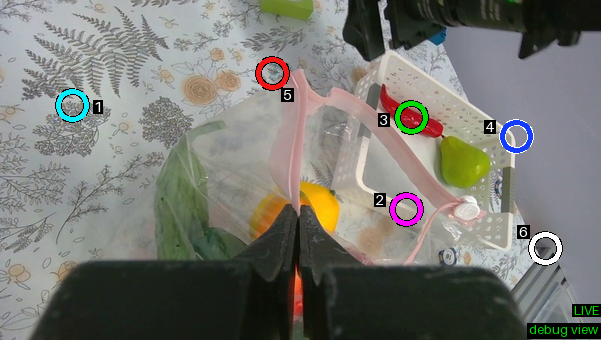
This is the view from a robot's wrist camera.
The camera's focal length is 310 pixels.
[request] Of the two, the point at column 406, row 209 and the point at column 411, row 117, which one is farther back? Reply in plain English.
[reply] That would be the point at column 411, row 117.
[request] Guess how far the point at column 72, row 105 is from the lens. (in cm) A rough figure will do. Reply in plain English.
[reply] 32 cm.
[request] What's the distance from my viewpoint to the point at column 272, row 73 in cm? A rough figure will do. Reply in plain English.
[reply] Around 43 cm.
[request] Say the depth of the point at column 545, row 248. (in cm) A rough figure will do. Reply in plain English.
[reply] Roughly 65 cm.
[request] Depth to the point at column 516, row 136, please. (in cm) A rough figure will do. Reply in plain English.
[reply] It's 61 cm away.
